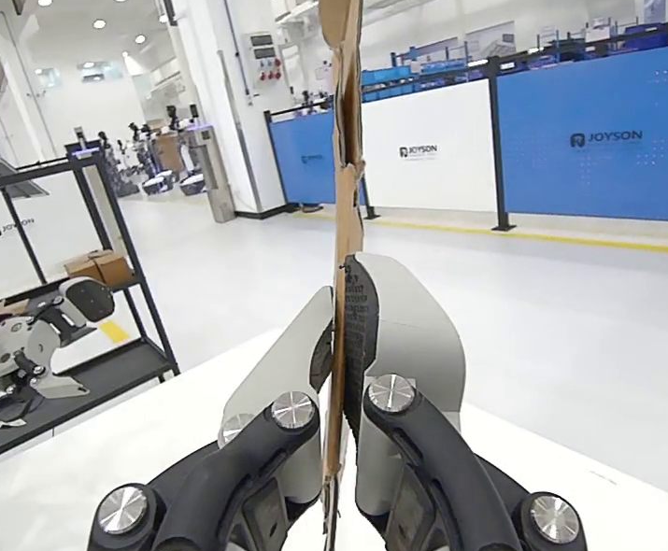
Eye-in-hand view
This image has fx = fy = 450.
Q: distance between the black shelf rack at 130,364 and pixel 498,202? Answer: 253 centimeters.
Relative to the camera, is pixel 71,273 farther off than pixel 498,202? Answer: No.
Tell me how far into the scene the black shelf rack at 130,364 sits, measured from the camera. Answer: 159 centimeters.
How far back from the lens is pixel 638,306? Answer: 186 centimeters.
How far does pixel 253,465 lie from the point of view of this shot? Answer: 8 centimeters.
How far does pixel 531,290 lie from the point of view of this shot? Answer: 221 centimeters.
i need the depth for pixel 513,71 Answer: 275 centimeters.
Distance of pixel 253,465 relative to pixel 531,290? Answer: 234 centimeters.
